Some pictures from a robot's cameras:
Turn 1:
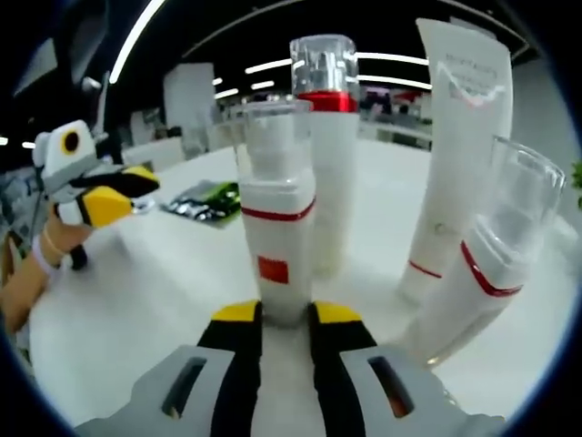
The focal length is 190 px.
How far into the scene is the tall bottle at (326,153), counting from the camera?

10.0 cm.

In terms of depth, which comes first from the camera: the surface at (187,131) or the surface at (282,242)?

The surface at (282,242).

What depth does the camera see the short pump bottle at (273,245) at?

7.8 cm.

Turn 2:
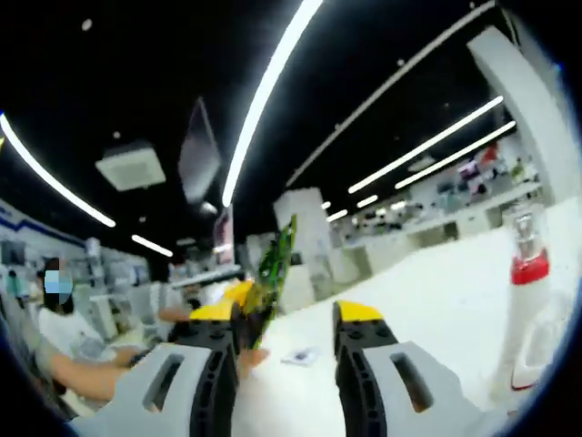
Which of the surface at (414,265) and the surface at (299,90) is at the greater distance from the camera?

The surface at (299,90).

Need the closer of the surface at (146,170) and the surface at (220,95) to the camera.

The surface at (220,95).

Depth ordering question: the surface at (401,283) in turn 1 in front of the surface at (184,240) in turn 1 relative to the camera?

Yes.

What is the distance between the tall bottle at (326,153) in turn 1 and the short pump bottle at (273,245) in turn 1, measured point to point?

5.8 cm.

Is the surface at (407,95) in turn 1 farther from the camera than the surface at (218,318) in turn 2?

Yes.

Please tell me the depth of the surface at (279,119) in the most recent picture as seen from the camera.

270.9 cm.

